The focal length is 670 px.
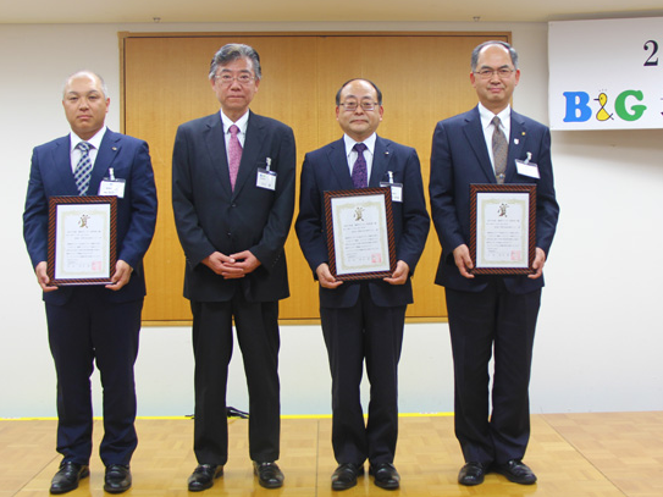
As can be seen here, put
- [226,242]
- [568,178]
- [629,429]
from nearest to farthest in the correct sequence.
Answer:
[226,242] < [629,429] < [568,178]

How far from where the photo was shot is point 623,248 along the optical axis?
4.47 meters

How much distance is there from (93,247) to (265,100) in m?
1.93

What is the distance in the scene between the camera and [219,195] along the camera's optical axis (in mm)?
2774

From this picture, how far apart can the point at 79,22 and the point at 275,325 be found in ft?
8.78

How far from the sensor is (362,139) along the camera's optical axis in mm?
2888

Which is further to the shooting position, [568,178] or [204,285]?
[568,178]

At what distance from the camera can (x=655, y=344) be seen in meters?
4.48

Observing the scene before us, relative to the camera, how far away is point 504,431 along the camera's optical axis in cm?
292

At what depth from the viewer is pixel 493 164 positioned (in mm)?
2877

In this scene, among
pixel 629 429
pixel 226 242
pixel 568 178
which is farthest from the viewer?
pixel 568 178

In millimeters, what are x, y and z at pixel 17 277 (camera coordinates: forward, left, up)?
(4339, 2068, -193)

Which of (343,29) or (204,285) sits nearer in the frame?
(204,285)

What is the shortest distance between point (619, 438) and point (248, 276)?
7.22 ft

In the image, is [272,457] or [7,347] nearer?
[272,457]

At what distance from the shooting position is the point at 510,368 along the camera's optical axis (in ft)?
9.54

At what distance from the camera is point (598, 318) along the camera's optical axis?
4472mm

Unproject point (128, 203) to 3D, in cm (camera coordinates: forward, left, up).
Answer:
(288, 88, 20)

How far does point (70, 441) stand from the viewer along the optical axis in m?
2.85

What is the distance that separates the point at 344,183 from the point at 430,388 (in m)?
2.07

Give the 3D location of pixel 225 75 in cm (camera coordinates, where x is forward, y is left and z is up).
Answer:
(279, 45, 73)

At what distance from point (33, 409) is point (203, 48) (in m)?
2.62

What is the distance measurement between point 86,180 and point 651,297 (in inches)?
142
